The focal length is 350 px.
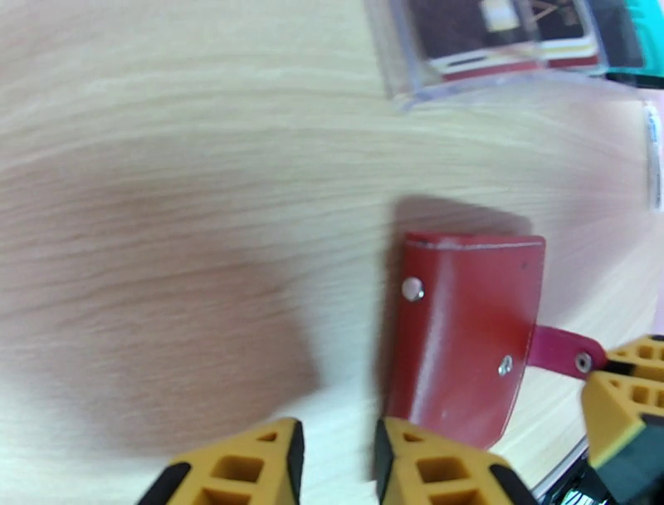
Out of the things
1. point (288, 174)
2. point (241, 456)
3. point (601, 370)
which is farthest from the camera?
point (601, 370)

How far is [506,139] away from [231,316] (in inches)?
4.83

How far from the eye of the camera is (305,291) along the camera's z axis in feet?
0.319

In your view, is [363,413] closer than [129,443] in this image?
No

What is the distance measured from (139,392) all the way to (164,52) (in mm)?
91

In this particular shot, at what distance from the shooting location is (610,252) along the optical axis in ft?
0.650

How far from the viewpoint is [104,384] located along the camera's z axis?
7.5cm

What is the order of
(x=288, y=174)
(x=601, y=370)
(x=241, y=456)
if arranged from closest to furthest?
1. (x=241, y=456)
2. (x=288, y=174)
3. (x=601, y=370)

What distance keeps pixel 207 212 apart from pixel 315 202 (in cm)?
2.9

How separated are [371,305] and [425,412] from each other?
42mm

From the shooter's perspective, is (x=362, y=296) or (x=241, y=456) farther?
(x=362, y=296)

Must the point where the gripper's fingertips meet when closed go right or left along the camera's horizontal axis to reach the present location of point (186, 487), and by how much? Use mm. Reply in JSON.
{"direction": "left", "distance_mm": 32}

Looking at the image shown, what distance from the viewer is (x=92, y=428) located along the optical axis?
7.4 centimetres

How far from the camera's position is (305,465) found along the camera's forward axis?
0.107 metres

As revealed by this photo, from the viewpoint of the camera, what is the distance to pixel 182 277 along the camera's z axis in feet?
0.268

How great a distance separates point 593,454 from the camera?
0.301 ft

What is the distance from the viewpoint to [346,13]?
0.286 feet

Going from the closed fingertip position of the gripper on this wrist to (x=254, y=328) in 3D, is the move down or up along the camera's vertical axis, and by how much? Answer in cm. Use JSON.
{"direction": "up", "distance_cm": 2.9}

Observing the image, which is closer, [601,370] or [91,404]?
[91,404]

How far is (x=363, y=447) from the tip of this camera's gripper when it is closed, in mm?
36

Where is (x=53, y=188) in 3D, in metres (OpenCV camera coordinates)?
(-0.070, -0.017, 0.062)

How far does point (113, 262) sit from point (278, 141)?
53 millimetres

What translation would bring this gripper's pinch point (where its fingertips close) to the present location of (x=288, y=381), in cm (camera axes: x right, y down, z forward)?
(-1.6, -1.2, 0.9)

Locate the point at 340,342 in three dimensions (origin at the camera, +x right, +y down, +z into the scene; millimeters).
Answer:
(2, 25, 105)

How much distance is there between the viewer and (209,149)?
79mm

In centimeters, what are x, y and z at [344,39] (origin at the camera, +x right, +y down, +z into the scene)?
(0.3, -6.5, 8.9)

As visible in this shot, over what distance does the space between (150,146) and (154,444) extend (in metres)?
0.085
